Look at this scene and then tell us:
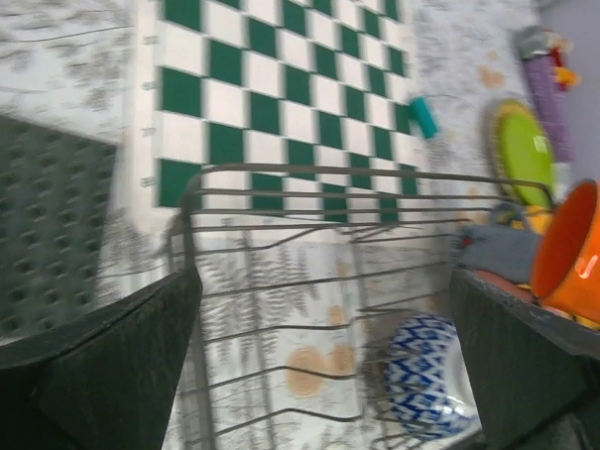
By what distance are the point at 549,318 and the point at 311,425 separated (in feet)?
0.980

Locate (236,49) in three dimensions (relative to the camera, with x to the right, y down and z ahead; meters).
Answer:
(-0.054, -0.153, 0.373)

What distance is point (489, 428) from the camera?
4.27 inches

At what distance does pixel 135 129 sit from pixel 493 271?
1.133 ft

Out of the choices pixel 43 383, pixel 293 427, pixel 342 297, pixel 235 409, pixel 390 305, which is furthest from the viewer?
pixel 390 305

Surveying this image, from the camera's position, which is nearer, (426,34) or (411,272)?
(411,272)

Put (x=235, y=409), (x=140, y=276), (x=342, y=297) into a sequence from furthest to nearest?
(x=342, y=297)
(x=235, y=409)
(x=140, y=276)

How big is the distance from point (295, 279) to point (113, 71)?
0.685 feet

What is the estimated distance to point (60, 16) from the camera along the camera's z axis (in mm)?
296

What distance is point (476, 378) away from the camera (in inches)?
4.65

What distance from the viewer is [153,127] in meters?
0.318

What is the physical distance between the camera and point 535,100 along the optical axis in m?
0.706

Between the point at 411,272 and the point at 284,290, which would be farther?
the point at 411,272

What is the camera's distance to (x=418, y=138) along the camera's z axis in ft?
1.642

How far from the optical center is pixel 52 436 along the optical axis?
73 millimetres

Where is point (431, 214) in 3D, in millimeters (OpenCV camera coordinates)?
(155, -12, 491)

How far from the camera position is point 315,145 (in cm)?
40.5

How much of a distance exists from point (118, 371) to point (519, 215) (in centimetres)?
54.7

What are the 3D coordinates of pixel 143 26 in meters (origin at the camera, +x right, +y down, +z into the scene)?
(-0.118, -0.150, 0.328)

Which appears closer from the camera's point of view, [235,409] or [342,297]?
[235,409]

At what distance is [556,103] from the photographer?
0.688 metres

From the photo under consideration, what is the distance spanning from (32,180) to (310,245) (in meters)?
0.212

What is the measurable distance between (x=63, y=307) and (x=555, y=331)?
260mm
